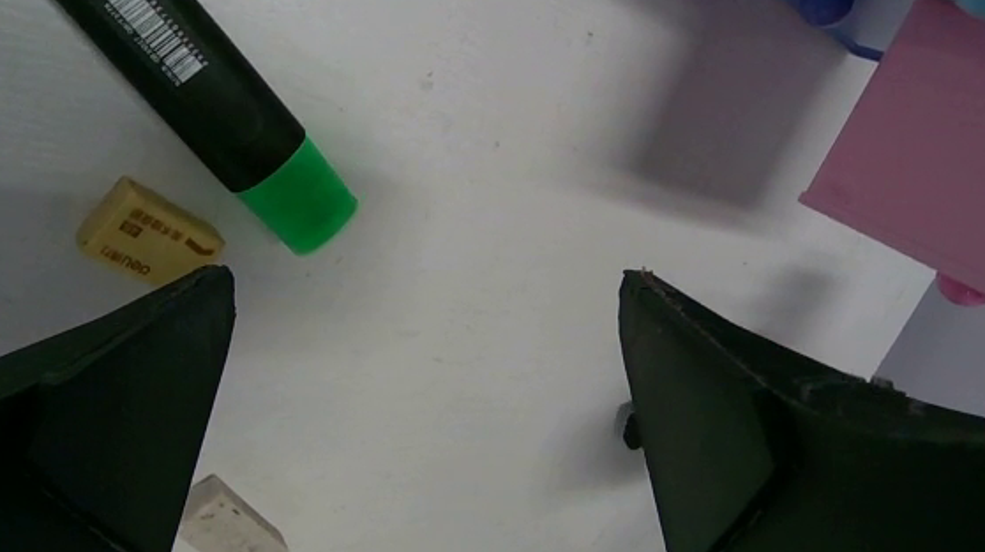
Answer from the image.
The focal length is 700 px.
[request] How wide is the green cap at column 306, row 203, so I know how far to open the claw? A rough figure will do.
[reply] Around 25 mm across.
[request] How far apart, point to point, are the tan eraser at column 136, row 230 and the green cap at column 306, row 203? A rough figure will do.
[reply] Looks like 47 mm.
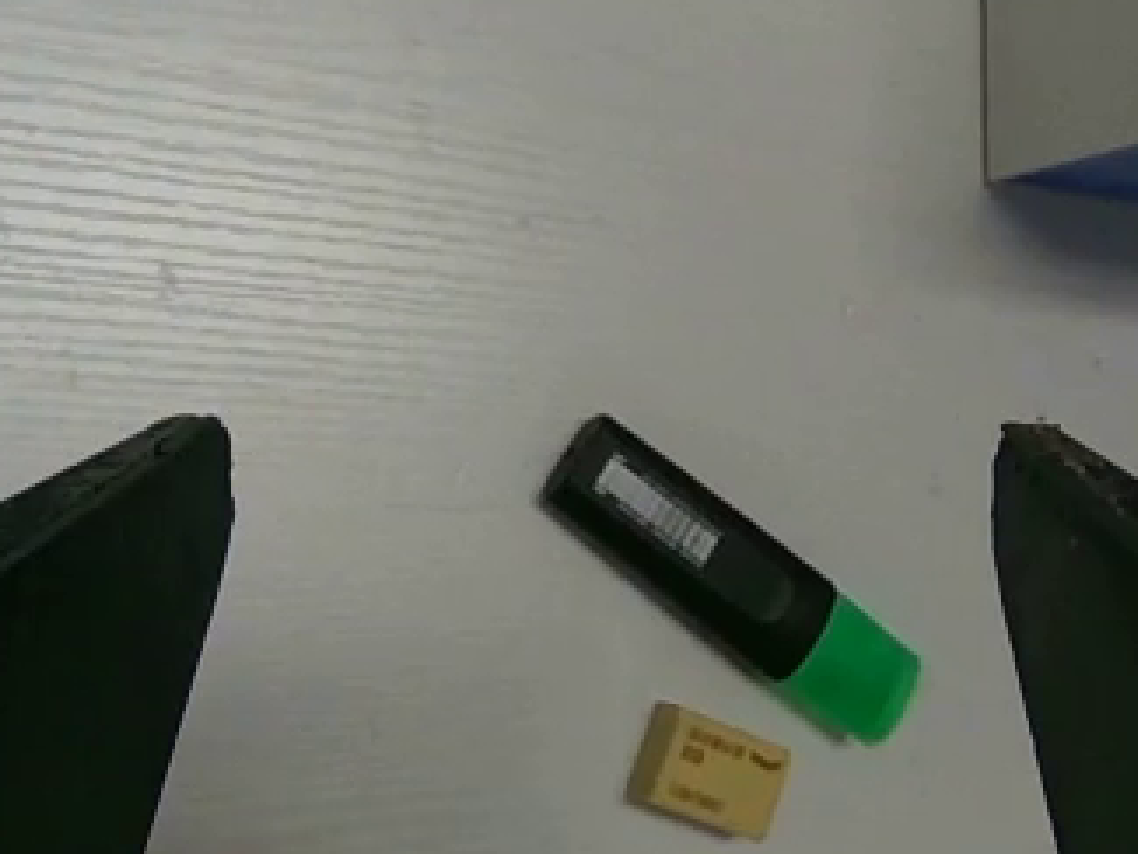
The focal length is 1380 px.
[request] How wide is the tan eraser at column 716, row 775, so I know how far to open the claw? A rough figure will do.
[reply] Around 21 mm across.
